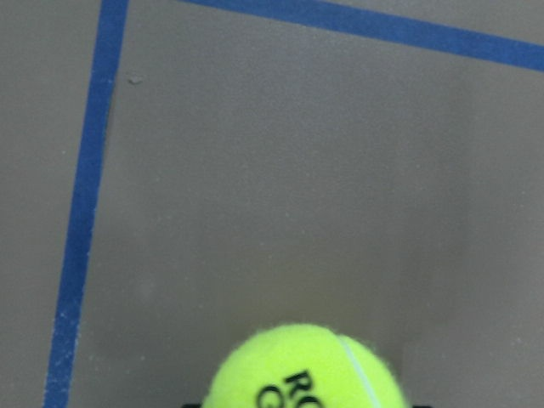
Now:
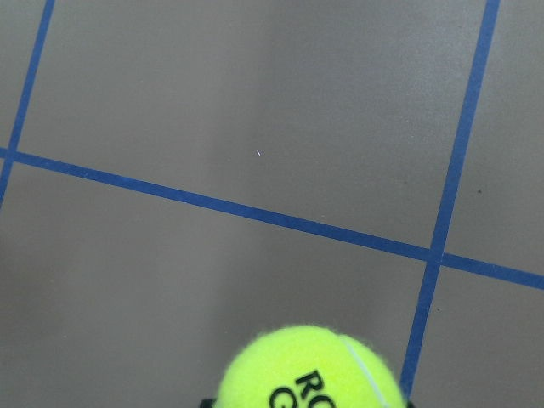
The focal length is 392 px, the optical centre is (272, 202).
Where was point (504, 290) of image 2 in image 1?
[251, 33]
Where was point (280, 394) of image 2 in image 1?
moved
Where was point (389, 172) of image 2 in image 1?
out of view
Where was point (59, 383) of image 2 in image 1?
out of view
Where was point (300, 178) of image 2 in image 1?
out of view
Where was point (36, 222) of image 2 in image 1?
out of view
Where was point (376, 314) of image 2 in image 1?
[15, 103]
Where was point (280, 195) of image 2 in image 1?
out of view
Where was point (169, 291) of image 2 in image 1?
out of view
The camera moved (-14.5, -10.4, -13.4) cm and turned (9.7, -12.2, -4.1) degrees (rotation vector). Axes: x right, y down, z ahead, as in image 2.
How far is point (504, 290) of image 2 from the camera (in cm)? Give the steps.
Same point in image 1: (251, 33)
Lens distortion: small
Without the rotation = (251, 33) rotated by (-9.7, 12.2, 4.1) degrees = (343, 107)
Disparity in y = 107 - 290 = -183 px
Pixels from centre = 107 - 202 = -95 px
Depth = (focal length × move down - pixels from centre × move ahead) / disparity = (392 × (-10.4) - (-95) × (-13.4)) / (-183) = (-4076.8 - 1273) / (-183) = -5349.8 / (-183) = 29.2 cm
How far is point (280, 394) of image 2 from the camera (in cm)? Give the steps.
Same point in image 1: it moved, so can't triangulate
Estimated depth ≈ 10.2 cm
